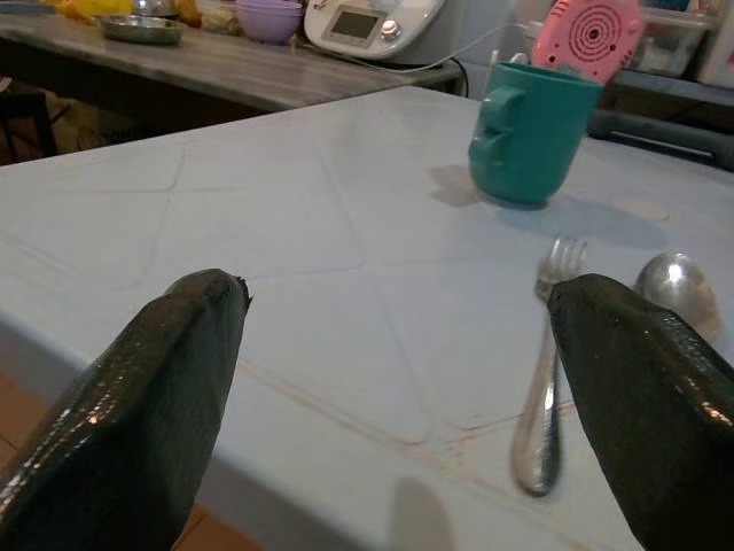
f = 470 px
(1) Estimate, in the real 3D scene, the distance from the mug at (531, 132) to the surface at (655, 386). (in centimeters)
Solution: 27.5 centimeters
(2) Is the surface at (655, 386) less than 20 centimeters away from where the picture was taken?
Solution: yes
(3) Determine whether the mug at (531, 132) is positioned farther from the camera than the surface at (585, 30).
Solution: no
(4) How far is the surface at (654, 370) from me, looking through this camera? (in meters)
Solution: 0.067 meters
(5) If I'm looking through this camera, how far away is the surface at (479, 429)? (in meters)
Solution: 0.158 meters
